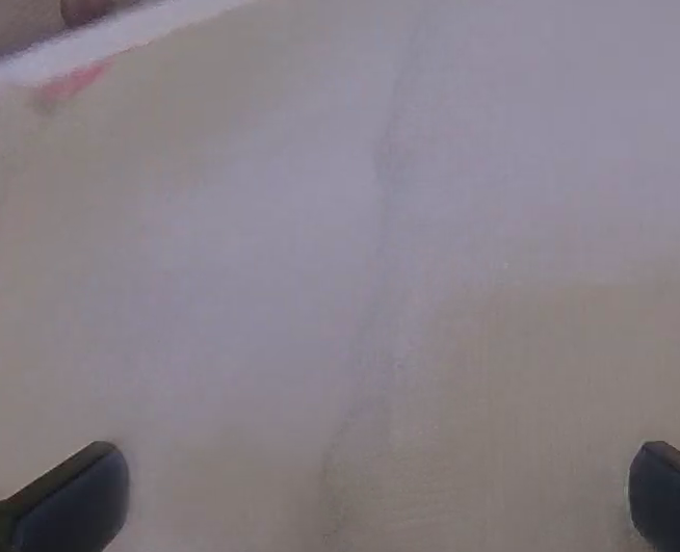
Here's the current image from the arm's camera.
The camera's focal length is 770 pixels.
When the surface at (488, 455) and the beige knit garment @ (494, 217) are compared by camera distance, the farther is the beige knit garment @ (494, 217).
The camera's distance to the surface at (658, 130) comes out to 0.254 m.
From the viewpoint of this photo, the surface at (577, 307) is 0.208 m away.
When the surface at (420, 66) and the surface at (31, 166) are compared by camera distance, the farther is the surface at (31, 166).
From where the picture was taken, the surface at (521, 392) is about 0.193 m away.
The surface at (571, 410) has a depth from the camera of 0.184 m.
